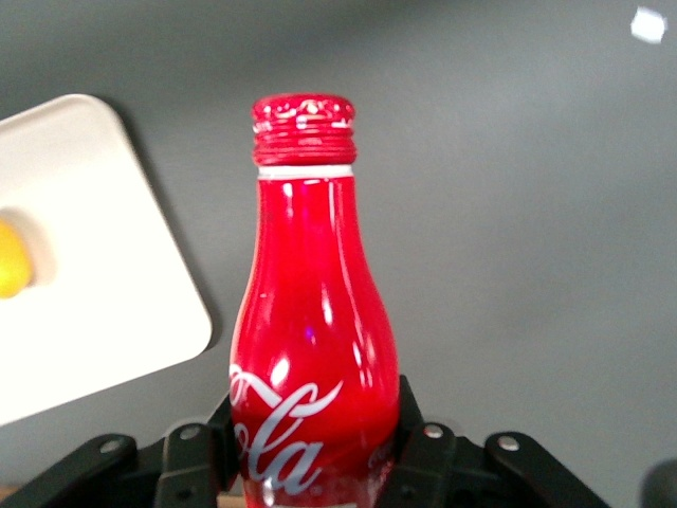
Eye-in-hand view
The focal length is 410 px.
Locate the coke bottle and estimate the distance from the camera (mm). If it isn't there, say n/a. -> 311,349, 97 mm
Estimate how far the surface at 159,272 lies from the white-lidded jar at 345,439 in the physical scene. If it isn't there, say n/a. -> n/a
